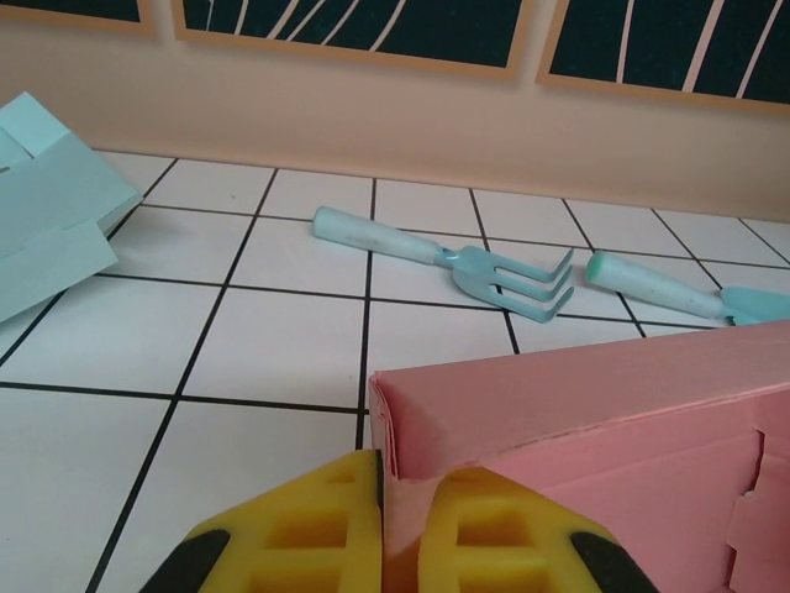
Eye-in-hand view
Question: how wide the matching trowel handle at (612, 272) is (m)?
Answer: 0.023 m

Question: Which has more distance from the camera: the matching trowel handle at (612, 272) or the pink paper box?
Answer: The matching trowel handle

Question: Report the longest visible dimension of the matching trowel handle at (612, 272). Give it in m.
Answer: 0.108 m

